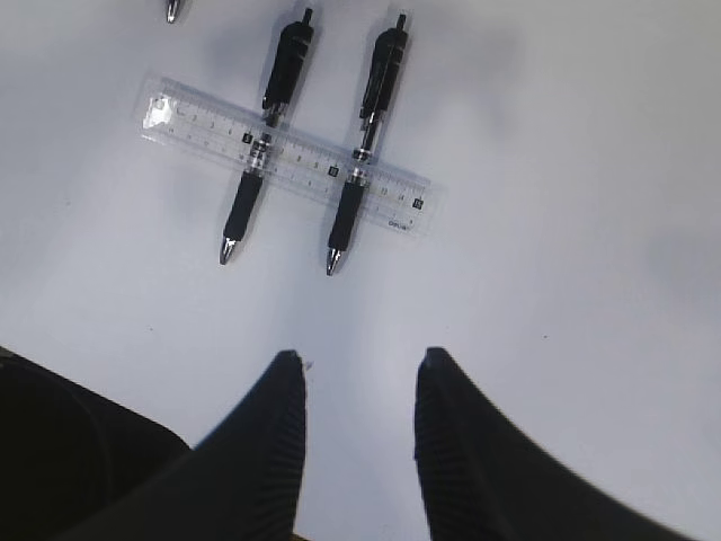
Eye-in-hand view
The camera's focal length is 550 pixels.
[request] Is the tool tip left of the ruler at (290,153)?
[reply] no
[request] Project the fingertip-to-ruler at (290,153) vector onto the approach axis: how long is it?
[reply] 0.201 metres
